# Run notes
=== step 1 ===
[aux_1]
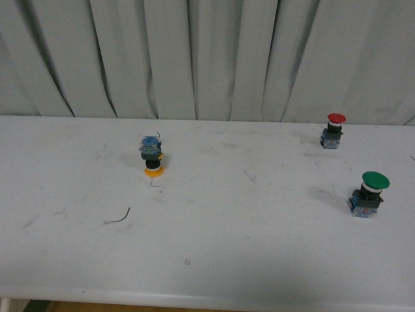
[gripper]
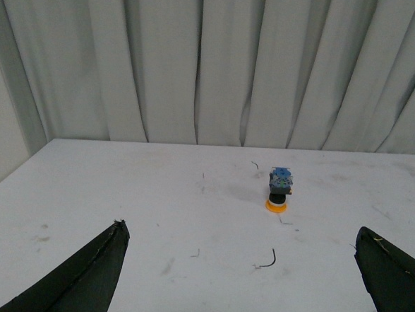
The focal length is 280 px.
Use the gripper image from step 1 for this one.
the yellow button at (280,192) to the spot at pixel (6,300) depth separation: 14 cm
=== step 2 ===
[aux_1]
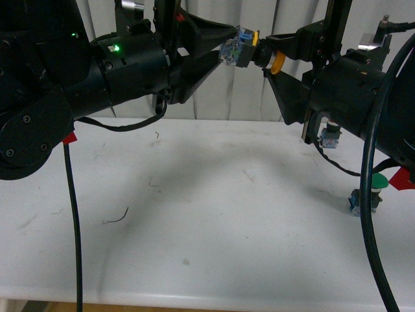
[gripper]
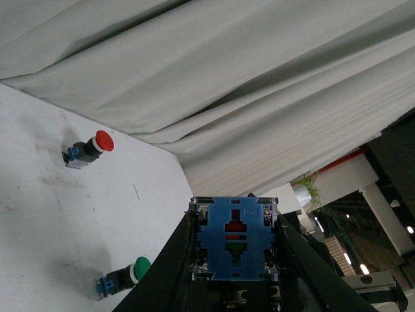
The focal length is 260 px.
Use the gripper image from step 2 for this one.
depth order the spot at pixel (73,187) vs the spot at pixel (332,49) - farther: the spot at pixel (332,49)
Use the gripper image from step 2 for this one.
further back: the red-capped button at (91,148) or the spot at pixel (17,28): the red-capped button at (91,148)
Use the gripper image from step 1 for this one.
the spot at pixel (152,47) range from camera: 57 cm
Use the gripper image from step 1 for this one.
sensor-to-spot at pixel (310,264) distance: 40 cm
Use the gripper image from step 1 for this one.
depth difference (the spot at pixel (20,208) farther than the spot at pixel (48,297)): 43 cm
